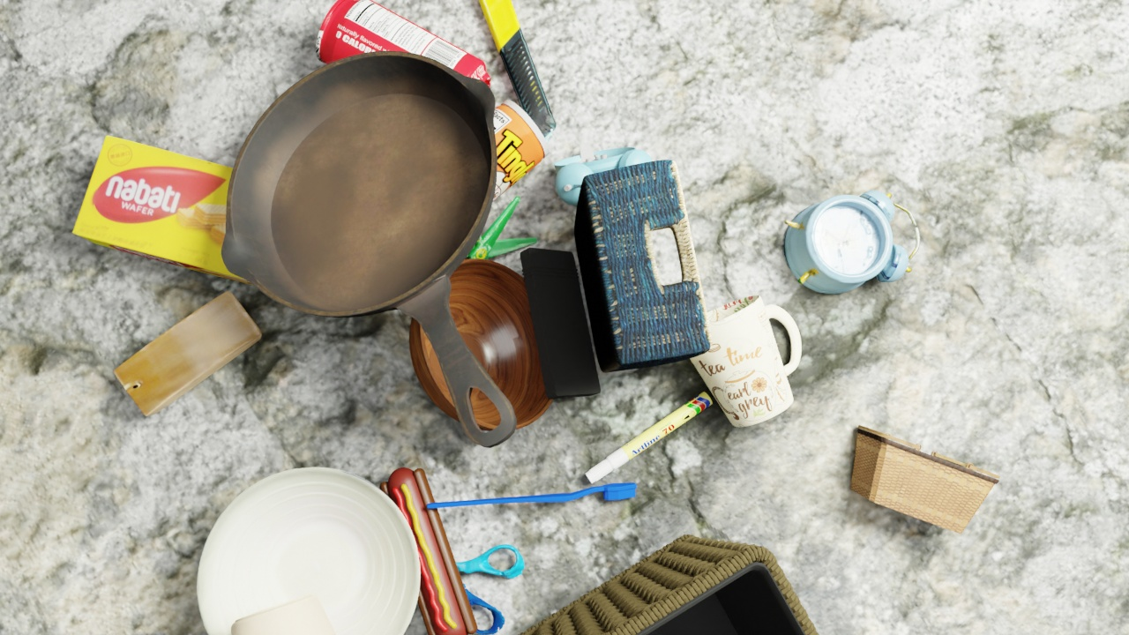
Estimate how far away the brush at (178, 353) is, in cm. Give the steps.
Opposite edges: (129, 395), (246, 312)
True size across the view ~ 12.4 cm
Size in pixels = sqrt((246 - 129)**2 + (395 - 312)**2) = 143 px
Focal length ~ 810 px
Distance = focal length * true size / size in pixels = 810 * 12.4 / 143 = 70.2 cm
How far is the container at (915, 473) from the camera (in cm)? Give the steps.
Opposite edges: (855, 428), (998, 482)
True size across the view ~ 13.7 cm
Size in pixels = sqrt((998 - 855)**2 + (482 - 428)**2) = 153 px
Distance = focal length * true size / size in pixels = 810 * 13.7 / 153 = 72.5 cm
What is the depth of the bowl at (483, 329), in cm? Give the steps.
Opposite edges: (481, 260), (482, 430)
True size across the view ~ 14.5 cm
Size in pixels = sqrt((482 - 481)**2 + (430 - 260)**2) = 170 px
Distance = focal length * true size / size in pixels = 810 * 14.5 / 170 = 69.1 cm
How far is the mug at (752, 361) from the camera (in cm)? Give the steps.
Opposite edges: (748, 296), (748, 426)
True size across the view ~ 11.7 cm
Size in pixels = 426 - 296 = 130 px
Distance = focal length * true size / size in pixels = 810 * 11.7 / 130 = 72.9 cm
